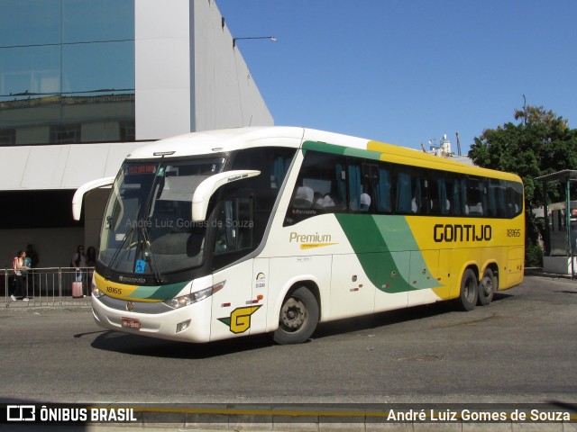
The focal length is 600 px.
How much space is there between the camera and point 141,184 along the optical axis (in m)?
9.12

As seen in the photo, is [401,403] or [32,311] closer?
[401,403]

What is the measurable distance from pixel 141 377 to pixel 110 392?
2.68 feet

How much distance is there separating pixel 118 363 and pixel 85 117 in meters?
13.7

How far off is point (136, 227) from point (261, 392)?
3306mm

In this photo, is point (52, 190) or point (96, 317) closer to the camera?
point (96, 317)

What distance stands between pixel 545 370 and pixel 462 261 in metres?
6.41

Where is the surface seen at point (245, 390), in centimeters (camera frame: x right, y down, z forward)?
(-49, 202, 697)

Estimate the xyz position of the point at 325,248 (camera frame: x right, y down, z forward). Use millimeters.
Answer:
(626, 564, 10344)

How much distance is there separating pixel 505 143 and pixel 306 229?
90.1ft

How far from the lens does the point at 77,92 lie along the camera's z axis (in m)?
20.4

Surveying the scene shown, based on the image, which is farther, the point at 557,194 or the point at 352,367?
the point at 557,194

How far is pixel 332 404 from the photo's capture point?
6148mm

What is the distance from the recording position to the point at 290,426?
18.4 ft

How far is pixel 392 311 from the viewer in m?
15.0

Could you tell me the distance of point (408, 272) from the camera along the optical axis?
40.9 feet

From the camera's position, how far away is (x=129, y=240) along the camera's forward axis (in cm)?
887

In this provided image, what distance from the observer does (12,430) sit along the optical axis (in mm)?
5684

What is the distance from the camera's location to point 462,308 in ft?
47.8

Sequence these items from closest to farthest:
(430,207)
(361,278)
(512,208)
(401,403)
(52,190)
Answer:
(401,403) < (361,278) < (430,207) < (512,208) < (52,190)

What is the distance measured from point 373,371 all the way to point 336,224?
10.8ft

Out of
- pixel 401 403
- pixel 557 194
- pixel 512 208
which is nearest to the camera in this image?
pixel 401 403

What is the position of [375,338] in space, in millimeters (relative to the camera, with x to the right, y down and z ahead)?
(1548, 2189, 10734)
